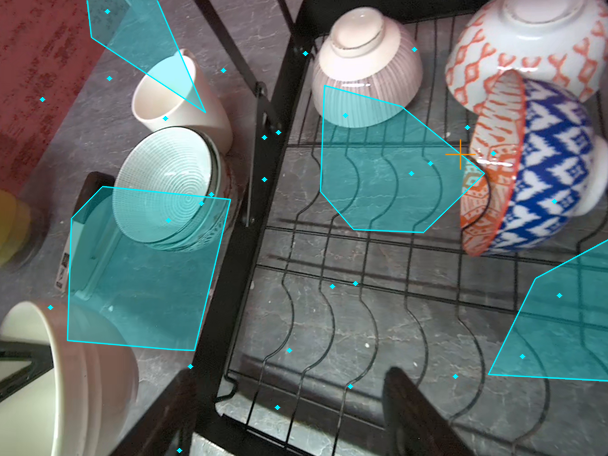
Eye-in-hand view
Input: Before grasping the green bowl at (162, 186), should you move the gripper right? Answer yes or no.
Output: no
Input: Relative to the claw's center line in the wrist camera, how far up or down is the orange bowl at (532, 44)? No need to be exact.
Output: up: 91 millimeters
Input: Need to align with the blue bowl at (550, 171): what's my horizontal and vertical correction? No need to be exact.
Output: right: 140 millimeters, up: 35 millimeters
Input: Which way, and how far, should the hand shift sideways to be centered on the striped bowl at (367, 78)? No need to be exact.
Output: right: 79 millimeters
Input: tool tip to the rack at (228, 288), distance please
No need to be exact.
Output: approx. 186 millimeters
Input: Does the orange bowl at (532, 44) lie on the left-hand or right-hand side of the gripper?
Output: right
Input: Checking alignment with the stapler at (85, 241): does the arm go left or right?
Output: left
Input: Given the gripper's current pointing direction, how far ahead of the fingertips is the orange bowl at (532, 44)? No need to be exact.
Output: approx. 186 millimeters
